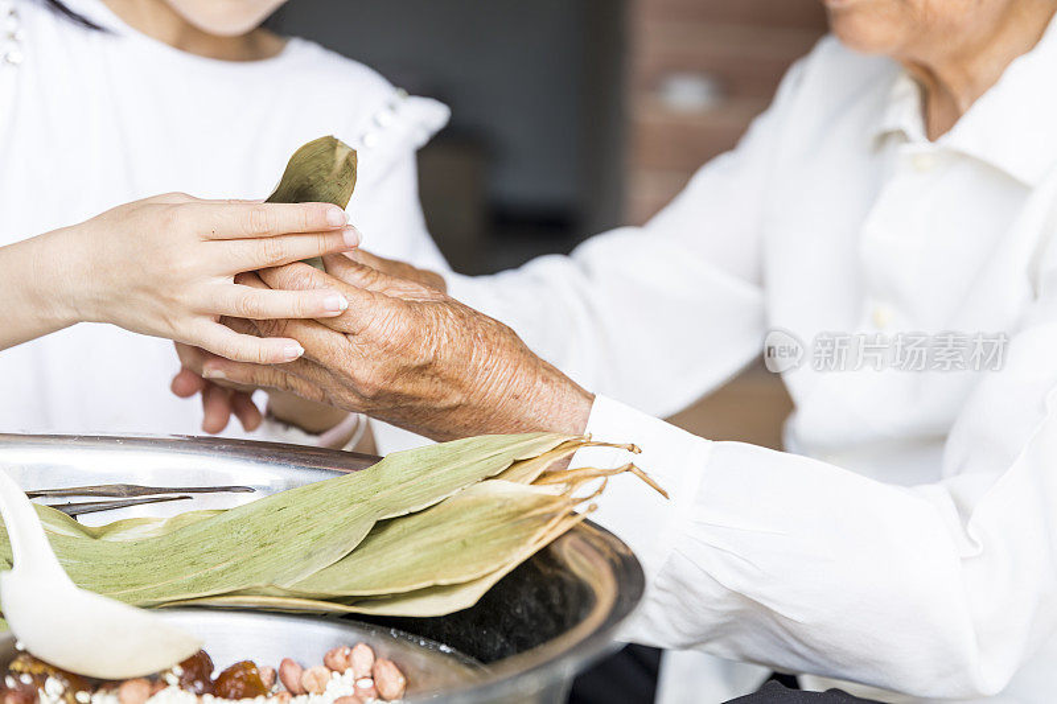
The real-world distance between the bamboo leaf at (x=439, y=543) and the white fabric cuff at (x=634, y=494) is approximately 25.0 cm.
Comparing the green bamboo leaf at (x=398, y=601) with the white fabric cuff at (x=634, y=494), the nearer to the camera is the green bamboo leaf.
The range from the camera to the bamboo leaf at (x=439, y=543) is 88.9 cm.
The distance between the lens and the surface at (x=243, y=91) is 162.0 cm.
Looking through the camera, the surface at (x=649, y=523) is about 110.8 cm away.
Seen from the camera, the surface at (x=286, y=281) lies at a depth of 106.9 cm.
As far as I can tell, the surface at (x=443, y=344) is 107.5 cm from the camera.
